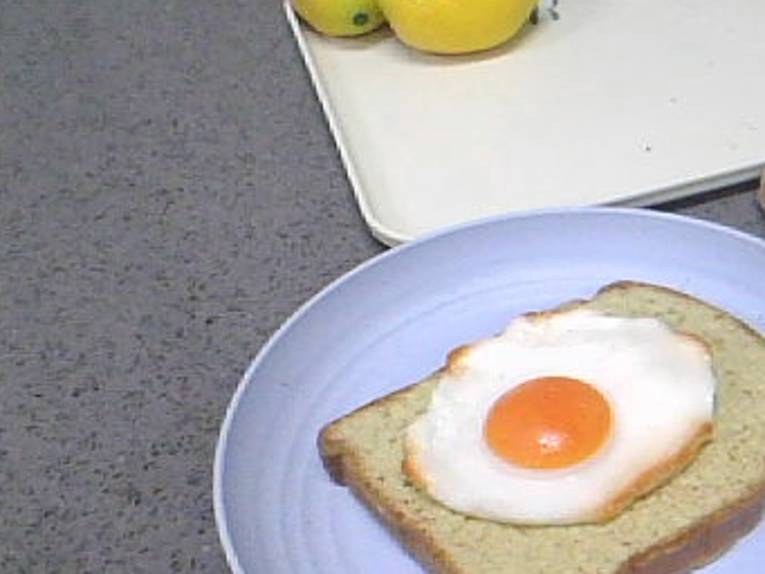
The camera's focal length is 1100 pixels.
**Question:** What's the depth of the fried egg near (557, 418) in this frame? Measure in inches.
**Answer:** ~13 inches.

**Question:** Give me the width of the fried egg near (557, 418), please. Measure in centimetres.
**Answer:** ~9 centimetres.

